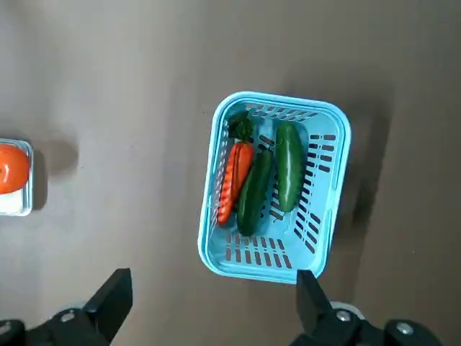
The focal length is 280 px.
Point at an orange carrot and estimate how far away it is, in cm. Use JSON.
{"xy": [235, 179], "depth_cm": 52.0}
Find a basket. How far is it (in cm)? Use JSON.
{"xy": [277, 184], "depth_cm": 54.4}
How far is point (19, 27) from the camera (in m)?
0.513
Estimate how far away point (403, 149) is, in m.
0.555
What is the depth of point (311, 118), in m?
0.467
